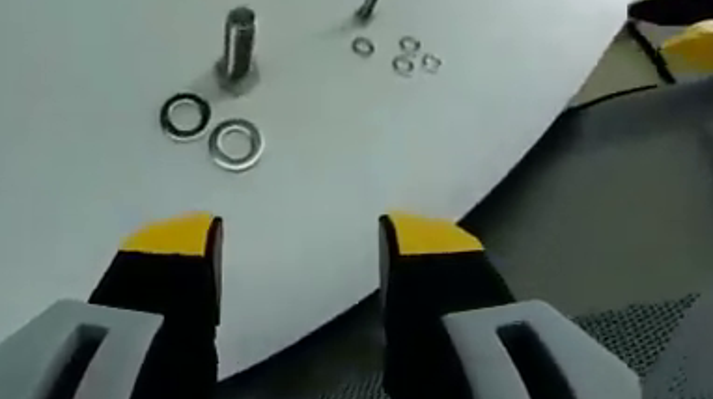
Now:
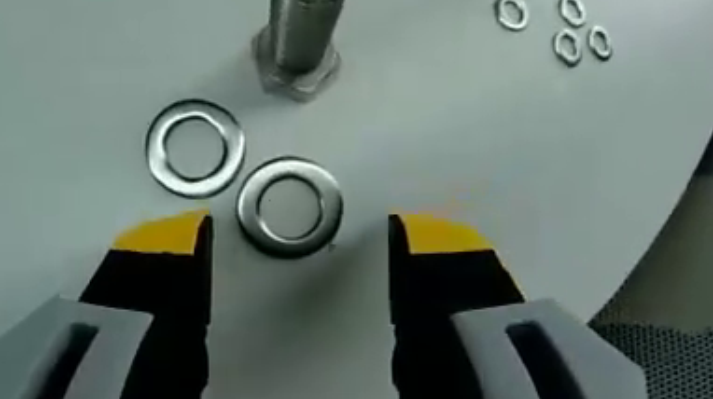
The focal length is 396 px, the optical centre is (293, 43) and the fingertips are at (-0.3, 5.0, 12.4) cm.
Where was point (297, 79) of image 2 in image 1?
[237, 81]
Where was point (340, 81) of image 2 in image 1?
[261, 83]
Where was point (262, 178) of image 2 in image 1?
[221, 132]
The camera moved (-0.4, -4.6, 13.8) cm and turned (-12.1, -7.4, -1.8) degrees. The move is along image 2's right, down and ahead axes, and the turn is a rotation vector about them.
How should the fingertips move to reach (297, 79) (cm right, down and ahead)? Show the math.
In image 1: (237, 81)
Lens distortion: small
Corrected for the turn = (237, 81) rotated by (12.1, 7.4, 1.8) degrees = (289, -4)
Parallax in y = -4 - 79 = -83 px
Pixels from centre = -4 - 43 = -47 px
Depth = (focal length · move down - pixels from centre · move ahead) / parallax = (396 · (-4.6) - (-47) · 13.8) / (-83) = (-1821.6 - (-648.6)) / (-83) = -1173 / (-83) = 14.1 cm
Right of the camera = (x - centre x) · depth / focal length = (297 - 293) · 14.1 / 396 = 0.1 cm
Down from the camera = (y - centre y) · depth / focal length = (79 - 43) · 14.1 / 396 = 1.3 cm
From the fingertips = (right, down, depth) - fingertips = (0.1, 1.3, 14.1) - (-0.3, 5.0, 12.4) = (0.4, -3.7, 1.7) cm
Would closing now pinch that exact spot? no
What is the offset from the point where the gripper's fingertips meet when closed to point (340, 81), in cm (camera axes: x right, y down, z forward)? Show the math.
In image 1: (261, 83)
Lens distortion: small
Corrected for the turn = (261, 83) rotated by (12.1, 7.4, 1.8) degrees = (312, -1)
Parallax in y = -1 - 81 = -82 px
Pixels from centre = -1 - 43 = -44 px
Depth = (focal length · move down - pixels from centre · move ahead) / parallax = (396 · (-4.6) - (-44) · 13.8) / (-82) = (-1821.6 - (-607.2)) / (-82) = -1214.4 / (-82) = 14.8 cm
Right of the camera = (x - centre x) · depth / focal length = (340 - 293) · 14.8 / 396 = 1.8 cm
Down from the camera = (y - centre y) · depth / focal length = (81 - 43) · 14.8 / 396 = 1.4 cm
From the fingertips = (right, down, depth) - fingertips = (1.8, 1.4, 14.8) - (-0.3, 5.0, 12.4) = (2.1, -3.6, 2.4) cm
Would closing now pinch that exact spot? no
